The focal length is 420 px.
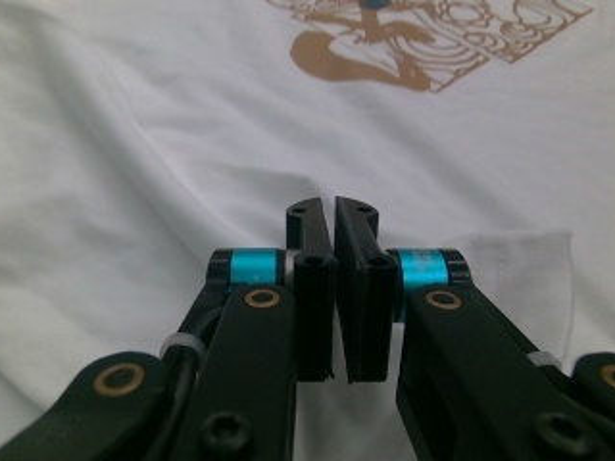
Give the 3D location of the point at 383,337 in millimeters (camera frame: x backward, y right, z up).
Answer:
(-87, 16, -22)

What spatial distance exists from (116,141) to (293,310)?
0.14 meters

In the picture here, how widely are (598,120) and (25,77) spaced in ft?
0.95

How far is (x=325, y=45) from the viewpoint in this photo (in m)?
0.24

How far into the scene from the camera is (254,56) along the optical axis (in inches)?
9.03

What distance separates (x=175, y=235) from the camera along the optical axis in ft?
0.49

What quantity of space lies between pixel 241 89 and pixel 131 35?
0.09m

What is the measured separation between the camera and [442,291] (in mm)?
78

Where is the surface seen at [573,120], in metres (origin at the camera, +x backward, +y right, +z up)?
(-0.207, 0.130, 0.054)

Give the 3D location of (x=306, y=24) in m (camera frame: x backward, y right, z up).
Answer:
(-0.258, -0.001, 0.128)

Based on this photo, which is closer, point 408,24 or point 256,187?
point 256,187

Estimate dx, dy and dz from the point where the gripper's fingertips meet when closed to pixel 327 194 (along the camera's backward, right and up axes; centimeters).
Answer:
(-5.0, 0.2, 1.6)

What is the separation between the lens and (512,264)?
13.7cm

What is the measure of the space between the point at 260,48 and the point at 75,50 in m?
0.10

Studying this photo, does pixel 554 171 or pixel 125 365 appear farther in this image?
pixel 554 171

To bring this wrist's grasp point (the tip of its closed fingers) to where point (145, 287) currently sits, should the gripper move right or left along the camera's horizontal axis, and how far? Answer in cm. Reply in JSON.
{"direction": "left", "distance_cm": 5.9}

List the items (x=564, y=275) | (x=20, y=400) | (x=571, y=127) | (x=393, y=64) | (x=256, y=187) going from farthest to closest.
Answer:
1. (x=393, y=64)
2. (x=571, y=127)
3. (x=256, y=187)
4. (x=564, y=275)
5. (x=20, y=400)

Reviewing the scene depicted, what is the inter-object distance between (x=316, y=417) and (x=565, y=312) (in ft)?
0.27

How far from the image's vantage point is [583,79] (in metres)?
0.23

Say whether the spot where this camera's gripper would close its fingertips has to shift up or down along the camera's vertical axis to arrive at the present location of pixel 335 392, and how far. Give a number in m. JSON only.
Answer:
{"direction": "down", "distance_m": 0.037}

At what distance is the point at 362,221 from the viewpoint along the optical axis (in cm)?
10.2

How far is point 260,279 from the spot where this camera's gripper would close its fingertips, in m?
0.03

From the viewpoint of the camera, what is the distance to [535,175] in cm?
17.9

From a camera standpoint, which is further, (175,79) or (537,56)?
(537,56)

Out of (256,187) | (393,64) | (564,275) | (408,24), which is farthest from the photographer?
(408,24)

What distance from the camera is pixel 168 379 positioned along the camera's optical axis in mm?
59

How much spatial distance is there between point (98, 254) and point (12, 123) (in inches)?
3.68
